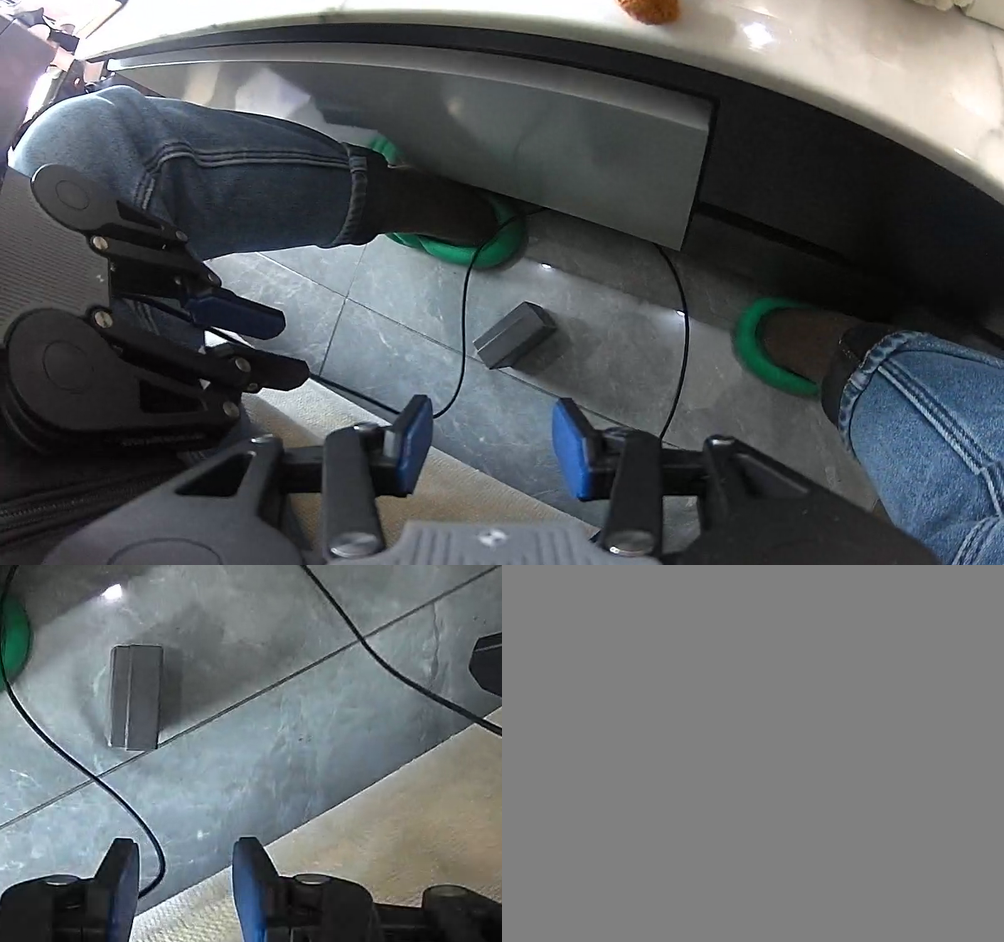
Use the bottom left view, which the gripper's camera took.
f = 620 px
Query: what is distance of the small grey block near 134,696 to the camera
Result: 49.0 centimeters
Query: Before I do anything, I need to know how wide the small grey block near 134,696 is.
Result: 4.1 centimeters
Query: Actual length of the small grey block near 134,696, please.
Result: 8.6 centimeters
